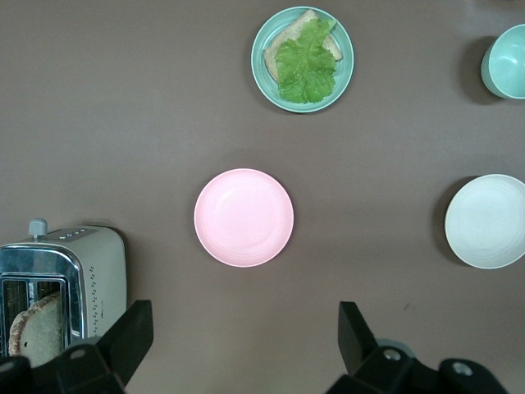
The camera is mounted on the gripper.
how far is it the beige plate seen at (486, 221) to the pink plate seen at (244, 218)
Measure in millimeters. About 505 millimeters apart.
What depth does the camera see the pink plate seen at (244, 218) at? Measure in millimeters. Around 660 millimeters.
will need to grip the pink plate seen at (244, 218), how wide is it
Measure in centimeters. Looks like 20.2 centimeters.
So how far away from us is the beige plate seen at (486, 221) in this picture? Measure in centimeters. Around 65.8 centimeters.
